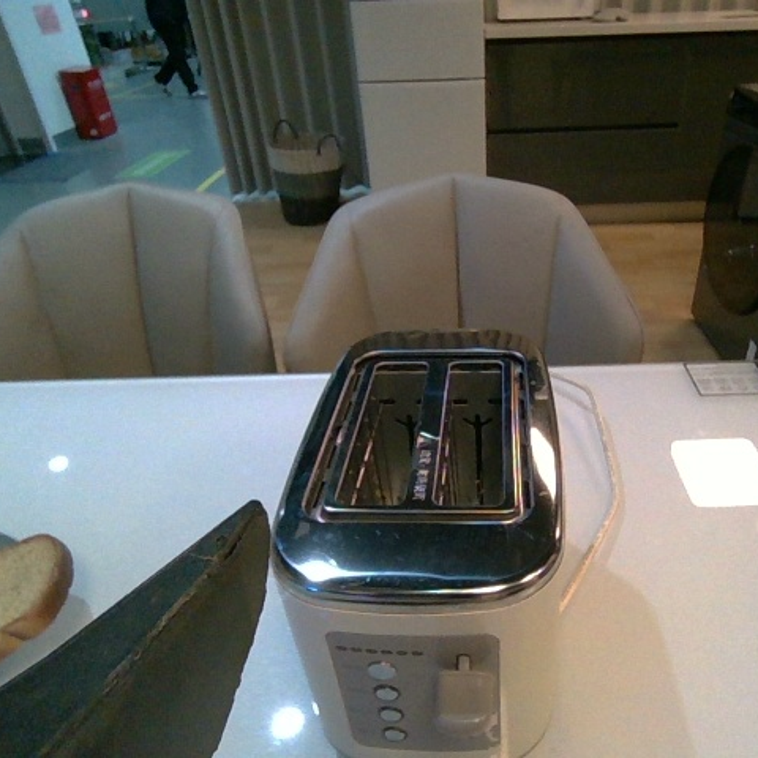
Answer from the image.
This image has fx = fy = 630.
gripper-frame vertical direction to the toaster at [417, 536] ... down
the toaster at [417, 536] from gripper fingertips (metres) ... 0.216
